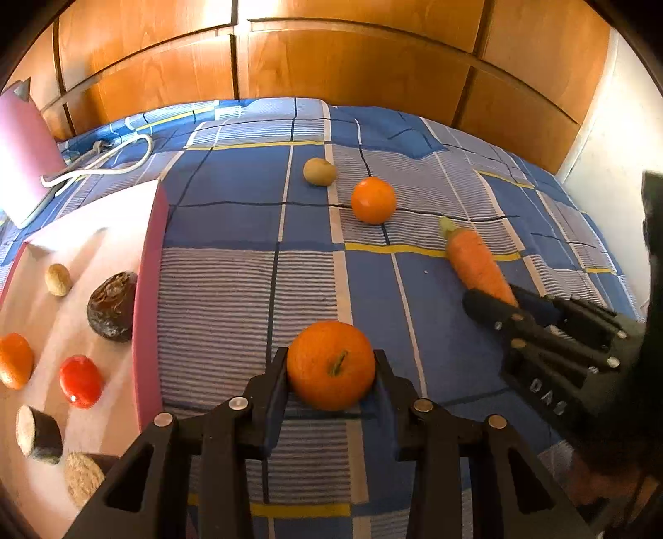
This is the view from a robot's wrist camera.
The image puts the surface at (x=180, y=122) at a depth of 29.8 centimetres.
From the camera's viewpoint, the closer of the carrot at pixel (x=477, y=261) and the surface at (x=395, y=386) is the surface at (x=395, y=386).
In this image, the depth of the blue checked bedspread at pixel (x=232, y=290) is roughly 14.3 centimetres.
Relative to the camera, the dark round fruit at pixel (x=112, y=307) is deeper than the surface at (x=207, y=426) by 3.7 centimetres.
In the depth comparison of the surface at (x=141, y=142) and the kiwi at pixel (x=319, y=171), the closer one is the kiwi at pixel (x=319, y=171).
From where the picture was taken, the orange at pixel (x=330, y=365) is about 9.6 centimetres away.
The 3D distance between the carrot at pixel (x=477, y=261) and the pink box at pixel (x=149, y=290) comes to 20.5 centimetres.
